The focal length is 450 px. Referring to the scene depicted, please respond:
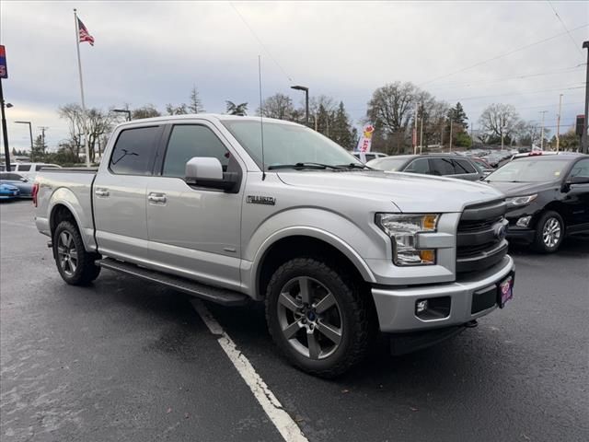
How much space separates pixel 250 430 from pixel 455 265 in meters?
1.63

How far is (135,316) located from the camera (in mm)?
4809

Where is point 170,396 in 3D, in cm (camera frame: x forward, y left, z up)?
(311, 86, -122)

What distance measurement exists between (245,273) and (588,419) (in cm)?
250

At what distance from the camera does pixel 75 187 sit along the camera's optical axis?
5535 millimetres

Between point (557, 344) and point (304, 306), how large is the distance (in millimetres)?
2297

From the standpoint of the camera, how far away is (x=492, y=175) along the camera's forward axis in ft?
29.2

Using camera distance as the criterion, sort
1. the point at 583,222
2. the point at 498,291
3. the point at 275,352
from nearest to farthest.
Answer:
1. the point at 498,291
2. the point at 275,352
3. the point at 583,222

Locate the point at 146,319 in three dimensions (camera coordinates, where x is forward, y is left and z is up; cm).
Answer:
(468, 154, -103)

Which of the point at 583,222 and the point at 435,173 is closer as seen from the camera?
the point at 583,222

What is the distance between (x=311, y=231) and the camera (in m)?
3.10

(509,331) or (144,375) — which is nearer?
(144,375)

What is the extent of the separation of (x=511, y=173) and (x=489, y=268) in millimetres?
6112

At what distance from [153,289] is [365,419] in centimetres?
382

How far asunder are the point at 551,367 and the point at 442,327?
1268 millimetres

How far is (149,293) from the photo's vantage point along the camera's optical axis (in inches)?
223

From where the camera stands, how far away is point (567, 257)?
7.29m

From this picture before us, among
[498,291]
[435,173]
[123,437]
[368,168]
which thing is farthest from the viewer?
[435,173]

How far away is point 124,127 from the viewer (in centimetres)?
522

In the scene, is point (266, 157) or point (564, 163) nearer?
point (266, 157)

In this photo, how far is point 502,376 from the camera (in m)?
3.31

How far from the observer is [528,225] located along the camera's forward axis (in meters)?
7.34

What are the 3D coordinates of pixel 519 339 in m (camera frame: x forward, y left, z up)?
(3.98, -2.00, -1.05)
